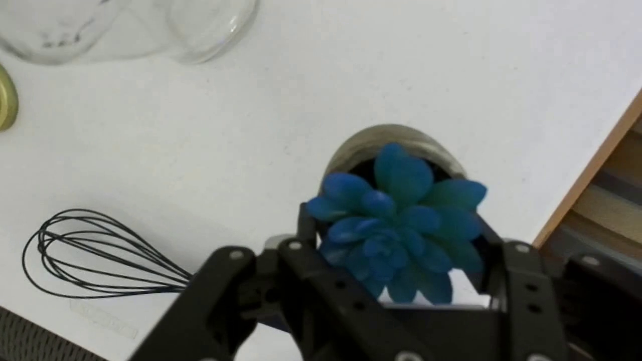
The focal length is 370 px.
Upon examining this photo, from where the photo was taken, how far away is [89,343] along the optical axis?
1.230 feet

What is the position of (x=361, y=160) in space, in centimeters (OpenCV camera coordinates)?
(1.6, -0.9, 14.6)

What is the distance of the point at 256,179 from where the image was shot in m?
0.28

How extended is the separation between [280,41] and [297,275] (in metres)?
0.18

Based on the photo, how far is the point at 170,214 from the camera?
11.89 inches

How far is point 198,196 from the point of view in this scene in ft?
0.96

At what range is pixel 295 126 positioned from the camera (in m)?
0.26

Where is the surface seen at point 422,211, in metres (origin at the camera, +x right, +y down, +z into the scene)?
(0.034, 0.010, 0.123)

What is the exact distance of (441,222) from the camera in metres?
0.12

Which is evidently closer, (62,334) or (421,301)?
(421,301)

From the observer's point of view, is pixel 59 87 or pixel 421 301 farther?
pixel 59 87

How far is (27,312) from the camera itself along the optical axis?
1.238ft

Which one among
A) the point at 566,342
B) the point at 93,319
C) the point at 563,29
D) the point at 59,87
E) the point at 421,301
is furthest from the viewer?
the point at 93,319

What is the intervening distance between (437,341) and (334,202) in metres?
0.06

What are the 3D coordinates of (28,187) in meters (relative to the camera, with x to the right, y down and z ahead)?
(-0.256, 0.004, 0.322)

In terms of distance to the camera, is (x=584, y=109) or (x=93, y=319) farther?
(x=93, y=319)

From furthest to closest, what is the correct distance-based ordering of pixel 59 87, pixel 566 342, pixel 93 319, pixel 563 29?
pixel 93 319
pixel 59 87
pixel 563 29
pixel 566 342

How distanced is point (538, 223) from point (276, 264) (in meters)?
0.20

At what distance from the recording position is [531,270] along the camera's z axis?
0.345 feet

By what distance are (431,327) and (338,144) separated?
179 millimetres

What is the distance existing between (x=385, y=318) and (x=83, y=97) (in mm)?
298

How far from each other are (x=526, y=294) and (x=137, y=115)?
0.28 metres

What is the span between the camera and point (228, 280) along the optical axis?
0.10m
